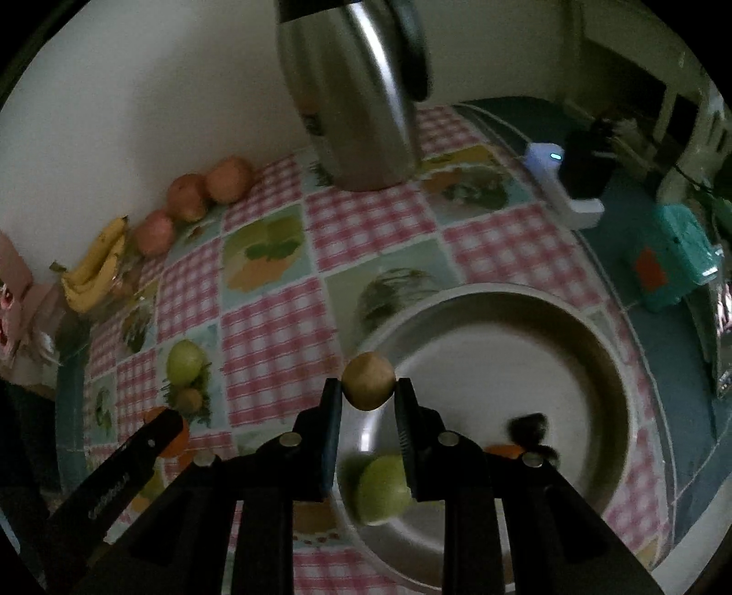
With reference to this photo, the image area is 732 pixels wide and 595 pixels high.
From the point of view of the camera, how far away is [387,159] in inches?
10.45

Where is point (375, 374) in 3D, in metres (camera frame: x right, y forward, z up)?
(0.005, 0.119, -0.026)

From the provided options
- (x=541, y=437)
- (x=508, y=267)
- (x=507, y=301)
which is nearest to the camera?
(x=541, y=437)

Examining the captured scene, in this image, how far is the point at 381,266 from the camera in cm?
25.7

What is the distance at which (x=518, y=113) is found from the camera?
1.023 feet

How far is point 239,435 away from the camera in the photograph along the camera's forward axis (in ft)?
0.740

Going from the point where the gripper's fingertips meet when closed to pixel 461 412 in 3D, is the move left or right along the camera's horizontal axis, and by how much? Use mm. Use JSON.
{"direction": "right", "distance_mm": 71}

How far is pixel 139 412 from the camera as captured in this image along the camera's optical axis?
0.265m

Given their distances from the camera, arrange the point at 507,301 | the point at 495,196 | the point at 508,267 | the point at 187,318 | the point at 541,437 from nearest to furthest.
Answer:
the point at 541,437, the point at 507,301, the point at 508,267, the point at 495,196, the point at 187,318

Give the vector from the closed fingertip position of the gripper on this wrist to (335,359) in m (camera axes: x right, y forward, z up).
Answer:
(-0.026, 0.104, -0.002)

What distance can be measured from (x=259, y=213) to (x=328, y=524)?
353 millimetres

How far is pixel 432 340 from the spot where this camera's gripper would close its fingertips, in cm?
9.7

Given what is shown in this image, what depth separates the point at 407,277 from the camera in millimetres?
246

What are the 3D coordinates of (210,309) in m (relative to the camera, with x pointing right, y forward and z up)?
(-0.178, 0.289, 0.005)

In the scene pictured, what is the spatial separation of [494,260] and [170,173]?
476 mm

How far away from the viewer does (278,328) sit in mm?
258

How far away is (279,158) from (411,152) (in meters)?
0.223

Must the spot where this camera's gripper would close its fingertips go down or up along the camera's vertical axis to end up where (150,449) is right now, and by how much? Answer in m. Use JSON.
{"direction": "down", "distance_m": 0.040}

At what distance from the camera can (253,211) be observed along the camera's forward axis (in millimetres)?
337

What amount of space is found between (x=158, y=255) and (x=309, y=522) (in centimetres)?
43.2

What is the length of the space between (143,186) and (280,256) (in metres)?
0.319

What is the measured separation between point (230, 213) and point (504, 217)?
0.352 meters

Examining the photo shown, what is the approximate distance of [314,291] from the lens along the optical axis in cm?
26.3

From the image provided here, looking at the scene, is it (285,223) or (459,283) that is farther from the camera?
(285,223)

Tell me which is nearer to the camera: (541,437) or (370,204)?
(541,437)

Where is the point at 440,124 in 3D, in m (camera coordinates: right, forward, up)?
(0.110, 0.328, 0.275)

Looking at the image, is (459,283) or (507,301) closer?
(507,301)
